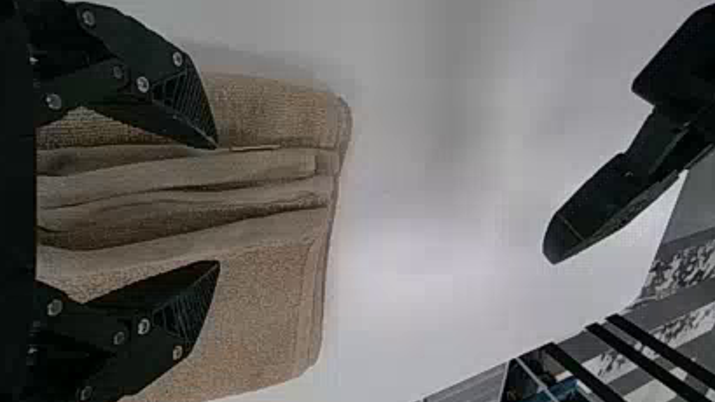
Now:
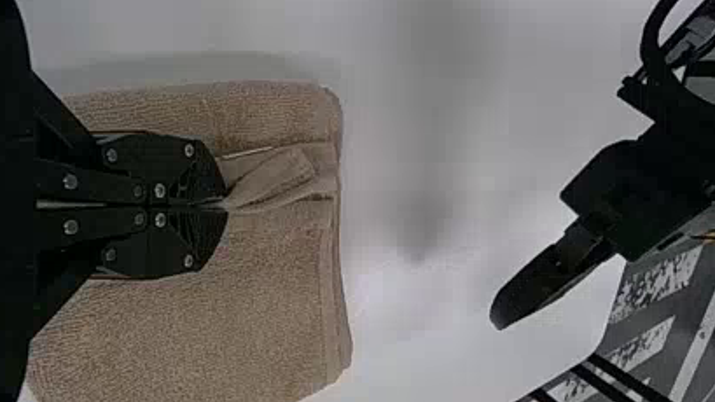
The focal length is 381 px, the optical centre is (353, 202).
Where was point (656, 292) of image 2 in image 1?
[709, 269]
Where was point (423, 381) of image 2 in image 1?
[439, 314]
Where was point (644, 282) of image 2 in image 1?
[696, 257]
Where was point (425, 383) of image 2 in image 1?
[441, 316]
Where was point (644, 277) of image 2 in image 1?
[696, 252]
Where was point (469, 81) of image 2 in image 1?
out of view
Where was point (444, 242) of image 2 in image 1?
[464, 160]
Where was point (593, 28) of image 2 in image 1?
out of view
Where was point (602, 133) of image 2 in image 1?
[655, 48]
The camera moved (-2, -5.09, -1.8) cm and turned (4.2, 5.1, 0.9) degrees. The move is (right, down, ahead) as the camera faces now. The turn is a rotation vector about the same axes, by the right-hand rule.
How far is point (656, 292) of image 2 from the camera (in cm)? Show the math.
Match in image 1: (709, 269)
Lens distortion: small
Without the rotation = (709, 269) rotated by (-4.2, -5.1, -0.9) degrees = (656, 287)
Shift in y = 287 - 292 = -5 px, too small to triangulate
Depth ~ 310.2 cm
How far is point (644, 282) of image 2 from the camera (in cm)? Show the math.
Match in image 1: (696, 257)
Lens distortion: small
Without the rotation = (696, 257) rotated by (-4.2, -5.1, -0.9) degrees = (644, 276)
Shift in y = 276 - 282 = -6 px, too small to triangulate
Depth ~ 289.9 cm
